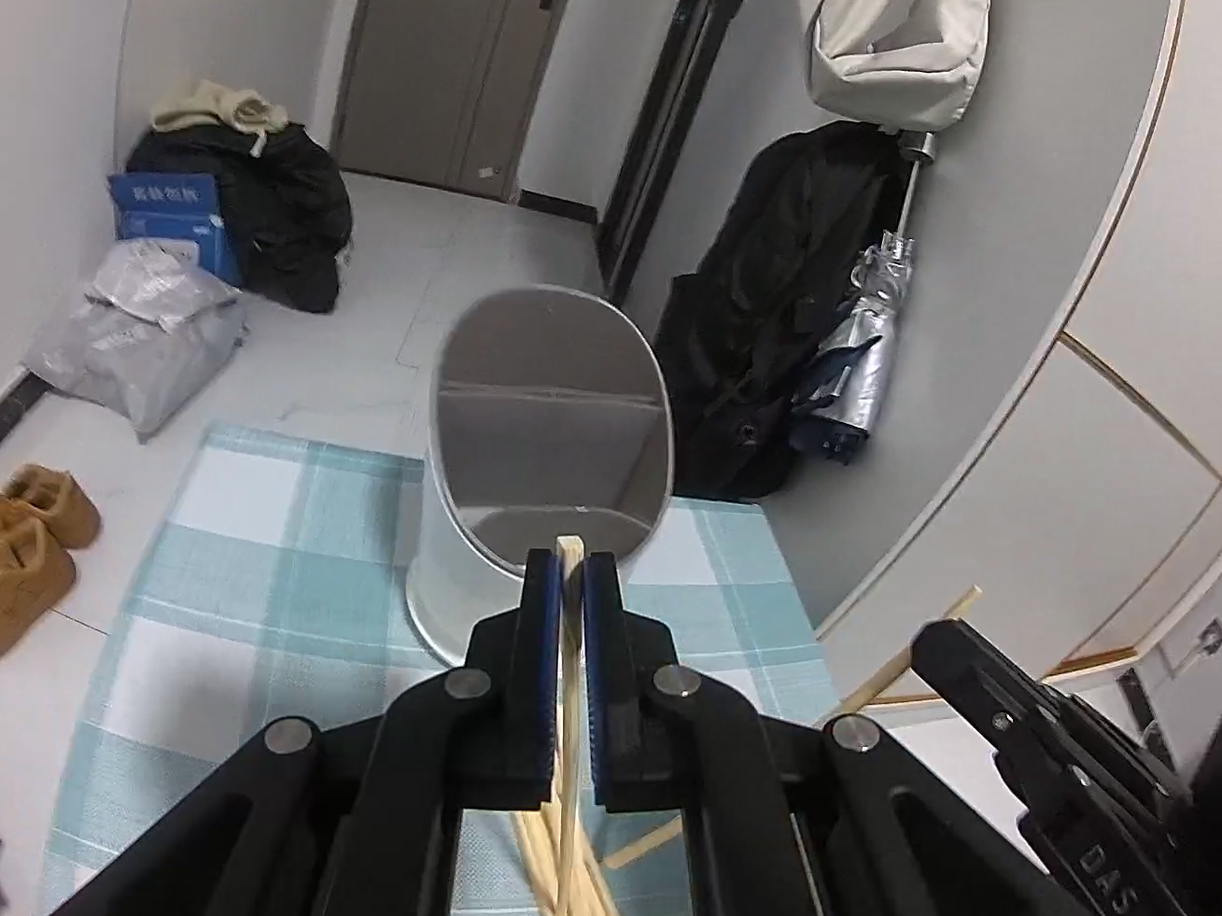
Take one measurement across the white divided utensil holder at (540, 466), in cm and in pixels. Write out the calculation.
Actual size ≈ 11.1 cm
Edges: (425, 465), (670, 496)
Size in the image = √((670 - 425)² + (496 - 465)²) = 247 px
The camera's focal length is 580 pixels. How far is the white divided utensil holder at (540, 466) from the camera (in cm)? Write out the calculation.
Depth = focal length · actual size / size in the image = 580 · 11.1 / 247 = 26.1 cm
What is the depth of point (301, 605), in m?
0.29
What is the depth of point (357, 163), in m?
2.26
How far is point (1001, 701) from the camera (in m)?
0.10
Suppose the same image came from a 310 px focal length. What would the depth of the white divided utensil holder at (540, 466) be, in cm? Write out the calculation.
Depth = focal length · actual size / size in the image = 310 · 11.1 / 247 = 13.9 cm
